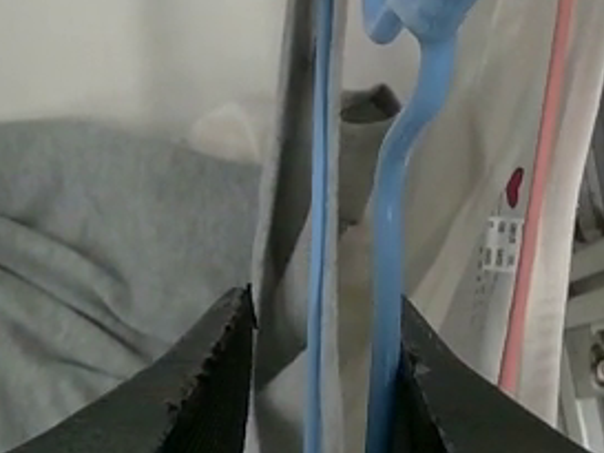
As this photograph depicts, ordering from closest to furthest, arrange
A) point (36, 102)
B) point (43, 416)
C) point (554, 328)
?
point (554, 328) < point (43, 416) < point (36, 102)

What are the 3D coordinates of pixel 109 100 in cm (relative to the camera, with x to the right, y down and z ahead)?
(-12.0, -7.9, 54.2)

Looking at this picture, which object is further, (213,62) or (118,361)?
(213,62)

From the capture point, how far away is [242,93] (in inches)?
21.72

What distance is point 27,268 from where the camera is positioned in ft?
1.651

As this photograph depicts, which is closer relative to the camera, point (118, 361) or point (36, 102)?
point (118, 361)

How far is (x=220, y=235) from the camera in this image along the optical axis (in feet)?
1.608

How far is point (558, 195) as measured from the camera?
0.796ft

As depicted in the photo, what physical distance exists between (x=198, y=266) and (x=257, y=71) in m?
0.140

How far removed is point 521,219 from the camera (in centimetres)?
24.9

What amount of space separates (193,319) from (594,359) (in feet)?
0.744

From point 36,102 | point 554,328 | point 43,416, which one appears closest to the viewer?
point 554,328

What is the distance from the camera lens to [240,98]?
550 millimetres

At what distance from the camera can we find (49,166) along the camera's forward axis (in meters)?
0.524

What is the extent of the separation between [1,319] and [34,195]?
0.076 m

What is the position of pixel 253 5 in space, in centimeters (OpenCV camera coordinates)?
(-3.2, -14.6, 56.6)

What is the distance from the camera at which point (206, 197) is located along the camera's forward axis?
491mm

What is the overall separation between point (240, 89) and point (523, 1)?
0.301 meters

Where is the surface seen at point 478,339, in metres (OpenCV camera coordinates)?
(0.051, 0.032, 0.250)

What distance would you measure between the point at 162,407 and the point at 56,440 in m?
0.012

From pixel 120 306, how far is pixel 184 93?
0.139 meters

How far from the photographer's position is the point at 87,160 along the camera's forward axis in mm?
522

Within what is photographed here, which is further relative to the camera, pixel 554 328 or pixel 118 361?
pixel 118 361
